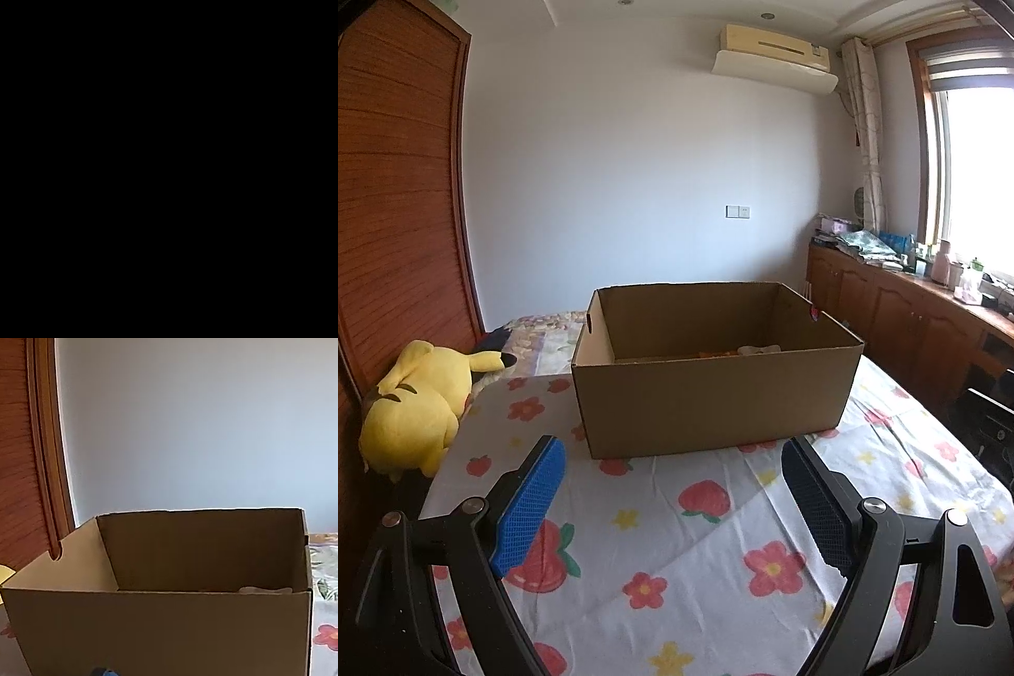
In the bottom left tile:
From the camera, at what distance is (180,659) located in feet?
0.937

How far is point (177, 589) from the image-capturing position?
50.4 centimetres

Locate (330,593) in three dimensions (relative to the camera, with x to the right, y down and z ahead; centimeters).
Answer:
(43.0, 22.5, 92.2)

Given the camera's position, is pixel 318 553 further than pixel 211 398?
No

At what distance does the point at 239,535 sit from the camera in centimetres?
45.8

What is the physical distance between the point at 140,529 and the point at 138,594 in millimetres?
229

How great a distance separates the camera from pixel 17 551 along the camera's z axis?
1.136 meters

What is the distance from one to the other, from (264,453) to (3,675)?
1760 mm

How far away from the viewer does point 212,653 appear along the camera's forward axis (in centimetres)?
27.5

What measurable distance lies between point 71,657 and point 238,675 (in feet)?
0.511

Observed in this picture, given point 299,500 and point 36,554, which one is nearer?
point 36,554

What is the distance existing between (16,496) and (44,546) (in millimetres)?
218

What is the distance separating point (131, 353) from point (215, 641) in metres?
2.005

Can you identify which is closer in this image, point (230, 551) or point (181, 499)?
point (230, 551)

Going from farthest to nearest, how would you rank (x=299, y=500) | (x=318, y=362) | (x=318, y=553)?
1. (x=299, y=500)
2. (x=318, y=362)
3. (x=318, y=553)

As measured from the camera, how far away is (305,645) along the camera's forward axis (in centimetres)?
25.2

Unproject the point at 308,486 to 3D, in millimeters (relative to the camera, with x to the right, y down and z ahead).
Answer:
(723, -121, 1887)

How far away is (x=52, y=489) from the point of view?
132.8 centimetres

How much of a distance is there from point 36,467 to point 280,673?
3.815 ft

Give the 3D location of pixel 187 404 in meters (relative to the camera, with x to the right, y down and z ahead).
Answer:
(0.082, -0.557, 1.984)

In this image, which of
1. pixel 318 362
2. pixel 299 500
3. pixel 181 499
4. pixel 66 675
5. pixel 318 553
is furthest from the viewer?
pixel 181 499

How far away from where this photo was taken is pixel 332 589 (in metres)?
0.938

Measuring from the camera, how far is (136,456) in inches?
84.47
